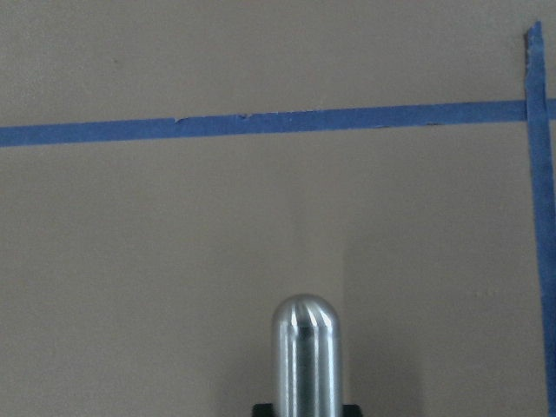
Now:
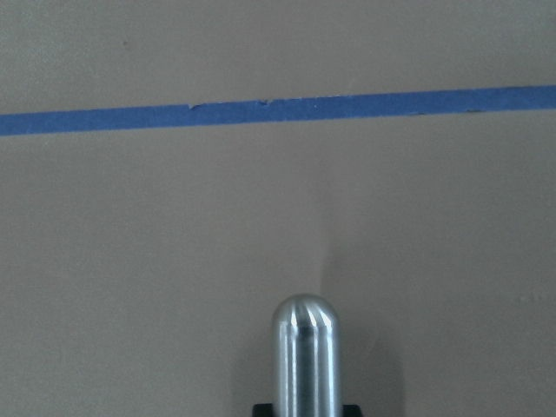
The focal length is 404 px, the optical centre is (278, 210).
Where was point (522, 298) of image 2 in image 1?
[478, 293]
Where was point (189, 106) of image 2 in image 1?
[175, 119]
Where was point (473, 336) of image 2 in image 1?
[435, 329]
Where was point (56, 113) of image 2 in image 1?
[51, 126]
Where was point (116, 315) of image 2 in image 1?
[107, 313]
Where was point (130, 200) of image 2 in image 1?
[120, 206]
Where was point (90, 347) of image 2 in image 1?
[82, 344]
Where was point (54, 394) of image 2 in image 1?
[48, 388]
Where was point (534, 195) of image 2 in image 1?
[488, 199]
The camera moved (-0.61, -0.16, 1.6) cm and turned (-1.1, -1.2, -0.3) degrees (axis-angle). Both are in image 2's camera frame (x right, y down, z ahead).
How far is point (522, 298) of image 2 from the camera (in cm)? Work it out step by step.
Match in image 1: (478, 293)
Lens distortion: small
Without the rotation = (478, 293) rotated by (1.1, 1.2, 0.3) degrees = (487, 287)
Shift in x = 487 − 522 = -35 px
Pixels from centre = 487 − 278 = 209 px
Depth = (focal length × move right − pixels from centre × move ahead) ÷ shift = (404 × (-0.61) − 209 × 1.6) ÷ (-35) = (-246.44 − 334.4) ÷ (-35) = -580.84 ÷ (-35) = 16.6 cm
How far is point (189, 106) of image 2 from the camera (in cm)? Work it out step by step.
Match in image 1: (175, 119)
Lens distortion: small
Without the rotation = (175, 119) rotated by (1.1, 1.2, 0.3) degrees = (184, 111)
Shift in x = 184 − 189 = -5 px, too small to triangulate
Estimated depth ≈ 18.0 cm
